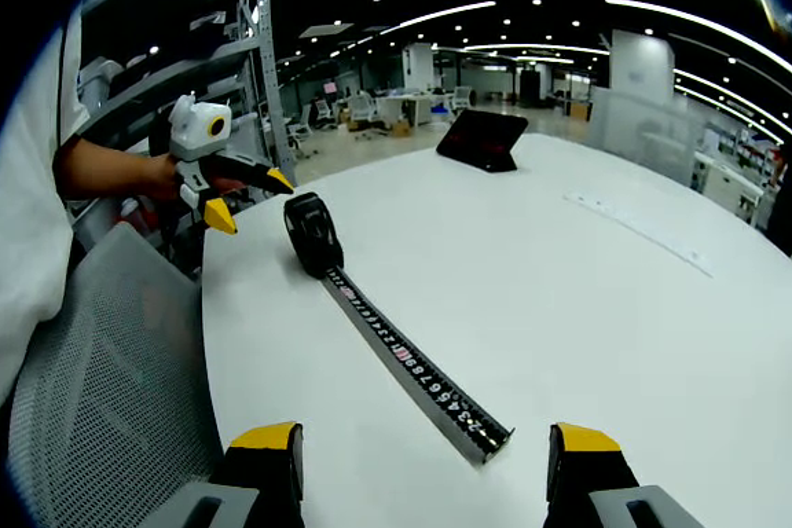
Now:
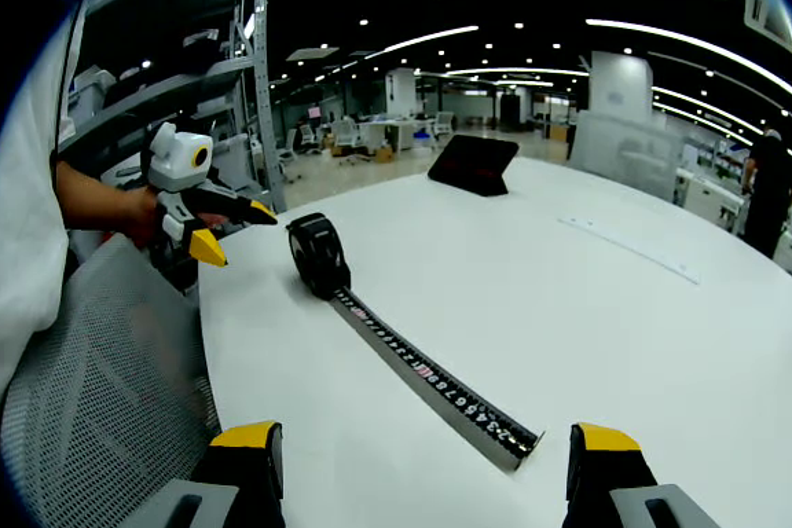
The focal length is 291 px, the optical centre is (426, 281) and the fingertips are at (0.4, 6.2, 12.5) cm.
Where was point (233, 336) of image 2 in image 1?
[231, 317]
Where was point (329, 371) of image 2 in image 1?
[314, 351]
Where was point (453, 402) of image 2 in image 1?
[426, 388]
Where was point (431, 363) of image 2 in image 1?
[410, 346]
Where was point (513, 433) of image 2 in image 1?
[484, 425]
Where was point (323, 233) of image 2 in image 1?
[314, 212]
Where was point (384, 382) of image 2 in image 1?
[366, 366]
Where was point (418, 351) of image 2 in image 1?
[400, 333]
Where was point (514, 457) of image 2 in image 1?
[481, 450]
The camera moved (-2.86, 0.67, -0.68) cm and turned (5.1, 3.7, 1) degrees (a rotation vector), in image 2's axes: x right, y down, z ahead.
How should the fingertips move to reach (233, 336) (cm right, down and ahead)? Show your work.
Same point in image 1: (231, 317)
Lens distortion: too large to triangulate
Estimated depth ~ 25.9 cm
Right of the camera ~ -20.8 cm
Down from the camera ~ 5.9 cm
From the fingertips = (right, down, depth) - fingertips = (-20.8, 5.9, 25.9) - (0.4, 6.2, 12.5) = (-21.2, -0.3, 13.4) cm
If I closed now, would that point be between the fingertips? no
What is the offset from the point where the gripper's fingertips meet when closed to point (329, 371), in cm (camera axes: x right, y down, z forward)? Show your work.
Same point in image 1: (314, 351)
Lens distortion: small
With the camera's turn undone = (314, 351) rotated by (-5.1, -3.7, -1) degrees = (290, 384)
Shift in x = 290 - 329 = -39 px
Pixels from centre = 290 - 426 = -136 px
Depth = (focal length * move right - pixels from centre * move ahead) / shift = (291 * (-2.86) - (-136) * (-0.68)) / (-39) = (-832.26 - 92.48) / (-39) = -924.74 / (-39) = 23.7 cm
Right of the camera ~ -8.5 cm
Down from the camera ~ 8.0 cm
From the fingertips = (right, down, depth) - fingertips = (-8.5, 8.0, 23.7) - (0.4, 6.2, 12.5) = (-8.9, 1.8, 11.2) cm
If I closed now, would that point be between the fingertips? no
